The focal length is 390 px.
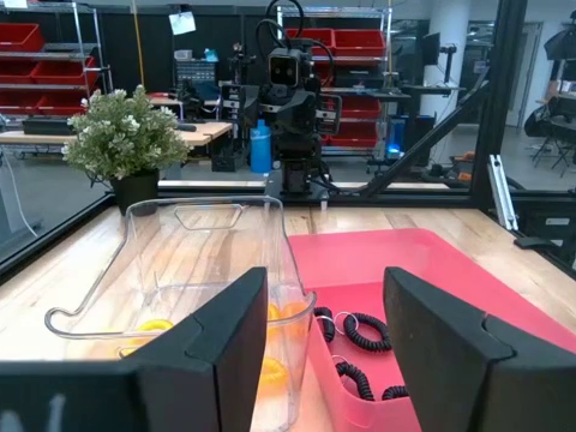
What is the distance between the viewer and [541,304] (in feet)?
1.49

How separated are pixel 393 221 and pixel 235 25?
360.1cm

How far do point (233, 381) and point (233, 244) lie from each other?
52.2 cm

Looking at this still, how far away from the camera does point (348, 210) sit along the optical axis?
0.75m

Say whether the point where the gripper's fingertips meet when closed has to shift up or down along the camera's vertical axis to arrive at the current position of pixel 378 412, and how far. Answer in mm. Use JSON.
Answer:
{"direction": "down", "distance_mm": 101}

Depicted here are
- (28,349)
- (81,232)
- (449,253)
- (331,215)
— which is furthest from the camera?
(331,215)

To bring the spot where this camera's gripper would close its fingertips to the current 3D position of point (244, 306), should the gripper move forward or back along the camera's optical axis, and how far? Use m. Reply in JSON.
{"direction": "back", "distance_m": 0.030}

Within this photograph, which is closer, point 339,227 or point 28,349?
point 28,349

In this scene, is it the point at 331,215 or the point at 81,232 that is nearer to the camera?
the point at 81,232

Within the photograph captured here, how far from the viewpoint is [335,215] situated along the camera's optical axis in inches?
28.51

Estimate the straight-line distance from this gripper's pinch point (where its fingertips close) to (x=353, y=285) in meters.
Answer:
0.39

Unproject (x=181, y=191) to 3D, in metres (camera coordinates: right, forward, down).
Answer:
(-0.220, 0.808, -0.051)

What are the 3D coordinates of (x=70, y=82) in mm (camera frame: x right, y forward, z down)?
(-2088, 3731, -1283)

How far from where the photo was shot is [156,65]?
12.409ft

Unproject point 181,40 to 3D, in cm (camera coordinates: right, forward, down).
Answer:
(-101.6, 372.8, -168.2)

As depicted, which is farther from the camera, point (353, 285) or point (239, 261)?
point (239, 261)

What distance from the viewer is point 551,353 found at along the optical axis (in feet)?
0.20

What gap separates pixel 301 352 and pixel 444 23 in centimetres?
413.6

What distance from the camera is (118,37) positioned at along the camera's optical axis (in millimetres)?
3703

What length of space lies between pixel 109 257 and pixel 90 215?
17.9cm

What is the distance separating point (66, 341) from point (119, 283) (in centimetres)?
11.0

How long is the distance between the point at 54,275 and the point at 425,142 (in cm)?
66.8

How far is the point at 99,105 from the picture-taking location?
25.08 inches

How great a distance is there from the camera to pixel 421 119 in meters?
3.56

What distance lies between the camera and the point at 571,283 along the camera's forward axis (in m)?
0.50

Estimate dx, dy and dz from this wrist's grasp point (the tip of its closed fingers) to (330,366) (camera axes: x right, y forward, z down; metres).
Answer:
(0.018, 0.153, 0.082)

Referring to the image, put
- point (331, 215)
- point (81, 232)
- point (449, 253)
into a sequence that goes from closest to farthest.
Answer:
point (449, 253) < point (81, 232) < point (331, 215)
